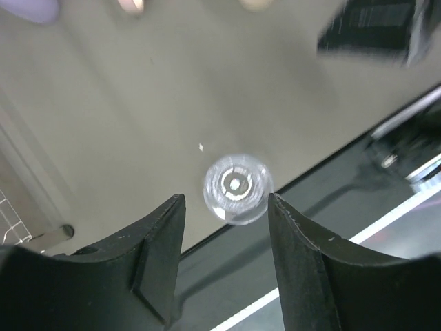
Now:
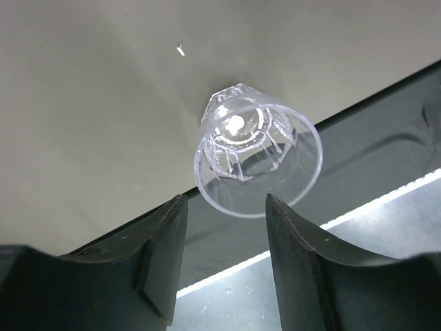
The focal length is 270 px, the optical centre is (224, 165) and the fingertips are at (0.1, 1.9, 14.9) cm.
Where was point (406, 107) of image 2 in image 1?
[347, 167]
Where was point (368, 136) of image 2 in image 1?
[326, 189]
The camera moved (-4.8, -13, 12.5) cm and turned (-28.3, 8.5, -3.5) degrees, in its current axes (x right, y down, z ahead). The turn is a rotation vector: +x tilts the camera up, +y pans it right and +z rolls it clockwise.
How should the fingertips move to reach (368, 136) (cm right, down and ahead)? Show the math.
In image 1: (326, 189)
Lens distortion: small
Corrected for the turn = (326, 189) rotated by (28.3, -8.5, 3.5) degrees = (290, 57)
Shift in y = 57 - 136 = -79 px
Pixels from centre = 57 - 165 = -108 px
Depth = (focal length × move down - pixels from centre × move ahead) / shift = (270 × (-13) - (-108) × 12.5) / (-79) = (-3510 - (-1350)) / (-79) = -2160 / (-79) = 27.3 cm
Right of the camera ≈ 14.8 cm
Down from the camera ≈ -3.0 cm
From the fingertips = (right, down, depth) - fingertips = (14.8, -3.0, 27.3) - (0.1, 1.9, 14.9) = (14.7, -4.9, 12.4) cm
Between the fingers? no
